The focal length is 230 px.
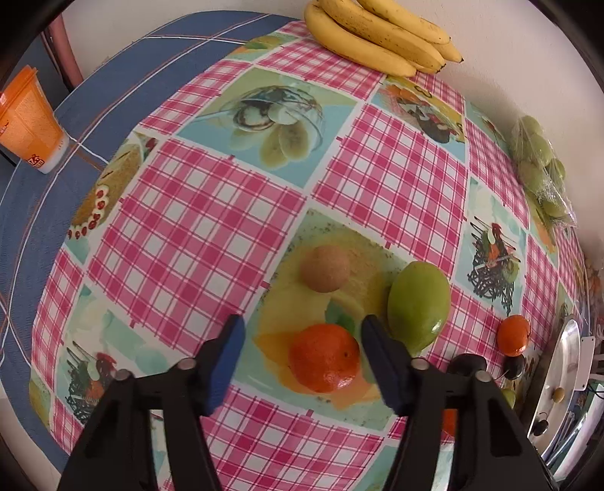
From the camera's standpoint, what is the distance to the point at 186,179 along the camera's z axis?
0.462ft

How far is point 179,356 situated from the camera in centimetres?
11.6

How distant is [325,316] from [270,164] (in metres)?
0.11

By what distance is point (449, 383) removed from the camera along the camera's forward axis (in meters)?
0.06

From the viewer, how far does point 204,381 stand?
0.07 metres

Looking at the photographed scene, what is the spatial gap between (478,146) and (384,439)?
0.32 metres

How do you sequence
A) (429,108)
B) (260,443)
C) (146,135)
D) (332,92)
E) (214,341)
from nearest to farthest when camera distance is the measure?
(214,341) < (260,443) < (146,135) < (332,92) < (429,108)

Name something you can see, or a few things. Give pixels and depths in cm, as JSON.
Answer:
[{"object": "desk", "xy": [211, 211], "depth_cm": 13.9}]

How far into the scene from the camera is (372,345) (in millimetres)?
97

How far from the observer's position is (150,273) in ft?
0.41

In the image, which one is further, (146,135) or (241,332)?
(146,135)

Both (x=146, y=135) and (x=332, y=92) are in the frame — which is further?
(x=332, y=92)

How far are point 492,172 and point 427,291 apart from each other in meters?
0.21

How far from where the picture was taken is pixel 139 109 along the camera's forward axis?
15.2 centimetres

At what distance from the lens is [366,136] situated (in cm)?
16.9

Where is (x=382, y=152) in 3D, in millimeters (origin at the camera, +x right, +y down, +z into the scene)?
(66, -88, 168)

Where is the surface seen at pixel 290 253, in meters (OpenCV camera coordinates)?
(-0.006, -0.003, 0.139)

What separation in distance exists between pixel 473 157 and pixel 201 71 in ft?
1.03
